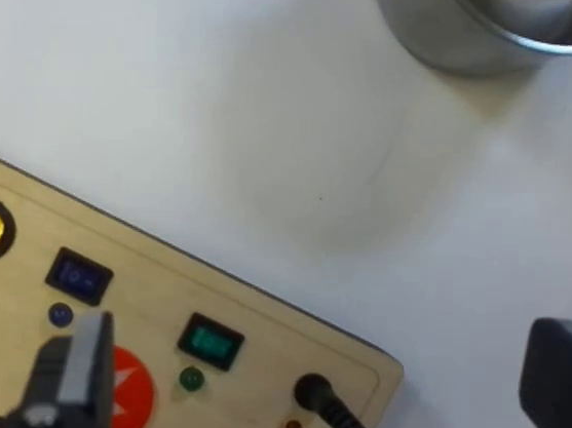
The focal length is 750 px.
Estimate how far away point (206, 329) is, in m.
0.273
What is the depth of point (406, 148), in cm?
29.8
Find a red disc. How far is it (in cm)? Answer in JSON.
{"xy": [134, 394], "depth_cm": 27.4}
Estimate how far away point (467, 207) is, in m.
0.300
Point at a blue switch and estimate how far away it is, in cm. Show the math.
Position in the image: (80, 276)
Opposite edges: (53, 264), (106, 290)
Size in the image = √((106 - 53)² + (290 - 264)²) = 59 px
Real size ≈ 2.1 cm
Depth = focal length · real size / size in the image = 750 · 2.1 / 59 = 26.7 cm
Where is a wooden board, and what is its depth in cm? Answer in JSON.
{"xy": [144, 299], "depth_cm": 27.3}
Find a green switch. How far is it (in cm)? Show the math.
Position in the image: (210, 340)
Opposite edges: (184, 328), (237, 355)
Size in the image = √((237 - 184)² + (355 - 328)²) = 59 px
Real size ≈ 2.1 cm
Depth = focal length · real size / size in the image = 750 · 2.1 / 59 = 26.7 cm
